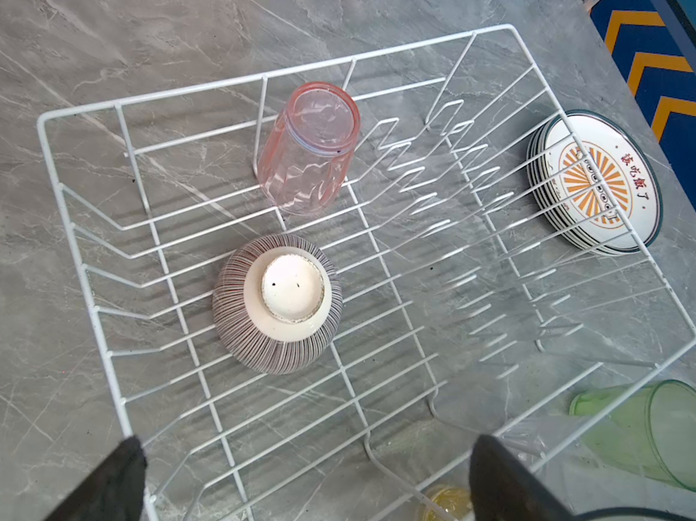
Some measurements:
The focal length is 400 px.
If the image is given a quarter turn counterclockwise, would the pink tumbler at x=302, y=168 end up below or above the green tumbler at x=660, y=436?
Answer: below
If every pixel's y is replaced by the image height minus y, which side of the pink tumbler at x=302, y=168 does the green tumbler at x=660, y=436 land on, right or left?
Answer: right
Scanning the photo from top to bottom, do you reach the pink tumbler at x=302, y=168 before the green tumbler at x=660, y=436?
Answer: yes
